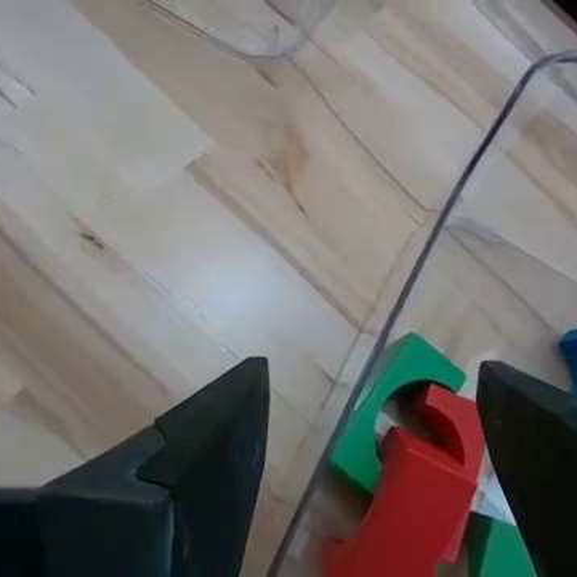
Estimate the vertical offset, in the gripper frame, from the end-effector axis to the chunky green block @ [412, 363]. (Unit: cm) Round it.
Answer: down 4 centimeters
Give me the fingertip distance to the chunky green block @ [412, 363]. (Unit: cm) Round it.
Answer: 10 centimeters
